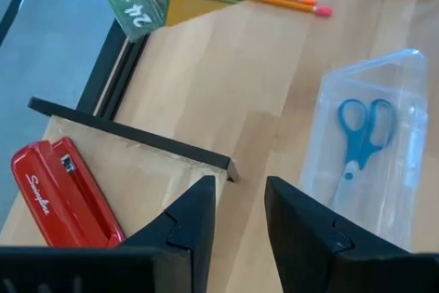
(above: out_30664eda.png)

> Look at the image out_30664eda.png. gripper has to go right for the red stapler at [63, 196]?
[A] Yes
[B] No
[B] No
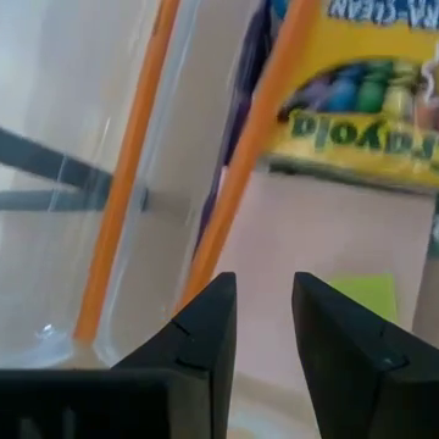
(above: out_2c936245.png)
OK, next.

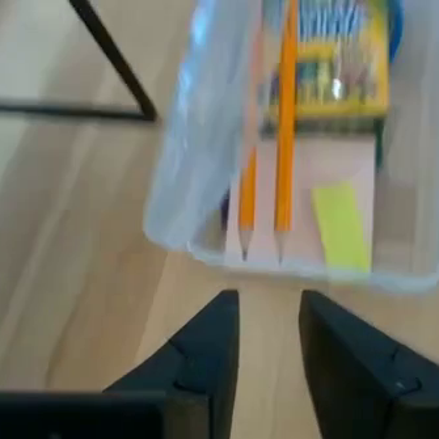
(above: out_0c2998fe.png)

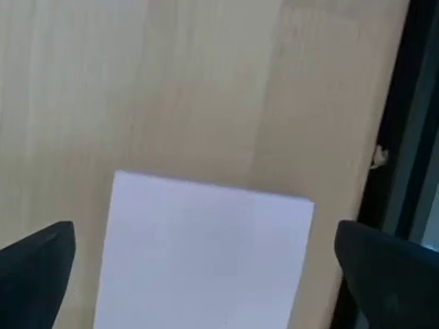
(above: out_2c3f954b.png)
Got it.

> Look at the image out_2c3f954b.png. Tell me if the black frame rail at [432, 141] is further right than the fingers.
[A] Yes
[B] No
[A] Yes
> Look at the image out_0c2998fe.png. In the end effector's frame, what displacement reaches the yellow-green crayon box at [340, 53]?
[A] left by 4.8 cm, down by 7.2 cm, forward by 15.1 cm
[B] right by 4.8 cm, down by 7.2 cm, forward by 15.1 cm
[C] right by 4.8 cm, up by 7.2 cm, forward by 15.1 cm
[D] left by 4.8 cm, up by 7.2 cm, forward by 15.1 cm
[C] right by 4.8 cm, up by 7.2 cm, forward by 15.1 cm
